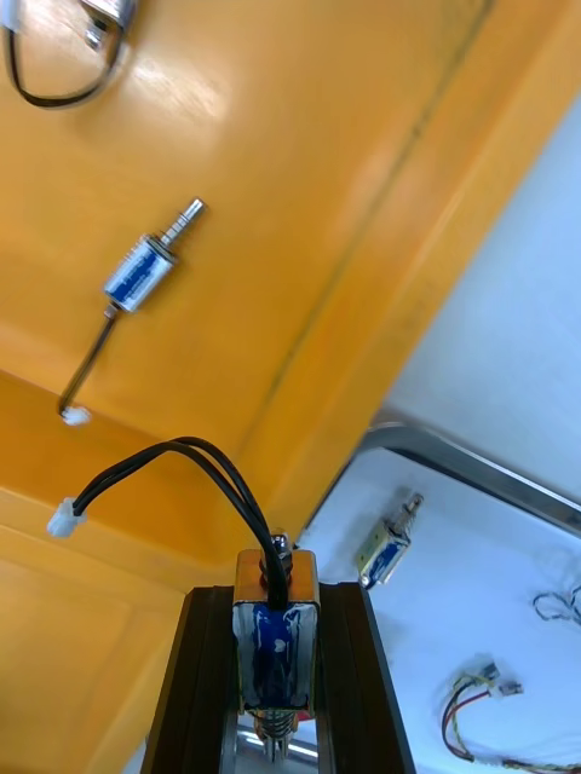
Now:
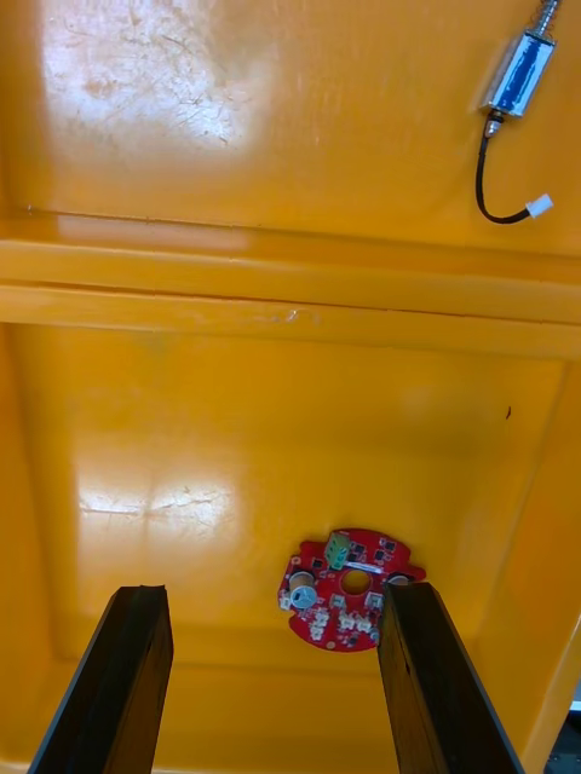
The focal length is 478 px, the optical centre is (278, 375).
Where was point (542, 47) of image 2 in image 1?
[159, 259]
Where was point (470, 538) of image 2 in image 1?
[46, 681]
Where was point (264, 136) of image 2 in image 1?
out of view
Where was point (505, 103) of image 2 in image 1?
[117, 294]
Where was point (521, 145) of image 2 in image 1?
[150, 333]
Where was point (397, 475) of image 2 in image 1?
out of view
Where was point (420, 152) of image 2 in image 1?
[46, 301]
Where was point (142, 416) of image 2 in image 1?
out of view
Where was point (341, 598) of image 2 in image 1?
out of view
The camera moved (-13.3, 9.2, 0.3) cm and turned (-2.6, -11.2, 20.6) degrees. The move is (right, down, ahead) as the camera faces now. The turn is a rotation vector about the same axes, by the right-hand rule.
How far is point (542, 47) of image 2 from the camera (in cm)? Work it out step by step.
In image 1: (159, 259)
Lens distortion: small
With the camera's turn undone = (159, 259) rotated by (2.6, 11.2, -20.6) degrees = (216, 273)
Parallax in x = 216 − 542 = -326 px
Pixels from centre = 216 − 278 = -62 px
Depth = (focal length × move right − pixels from centre × move ahead) ÷ parallax = (478 × (-13.3) − (-62) × 0.3) ÷ (-326) = (-6357.4 − (-18.6)) ÷ (-326) = -6338.8 ÷ (-326) = 19.4 cm
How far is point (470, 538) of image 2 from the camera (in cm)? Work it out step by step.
In image 1: (46, 681)
Lens distortion: small
With the camera's turn undone = (46, 681) rotated by (2.6, 11.2, -20.6) degrees = (262, 679)
Parallax in x = 262 − 470 = -208 px
Pixels from centre = 262 − 278 = -16 px
Depth = (focal length × move right − pixels from centre × move ahead) ÷ parallax = (478 × (-13.3) − (-16) × 0.3) ÷ (-208) = (-6357.4 − (-4.8)) ÷ (-208) = -6352.6 ÷ (-208) = 30.5 cm
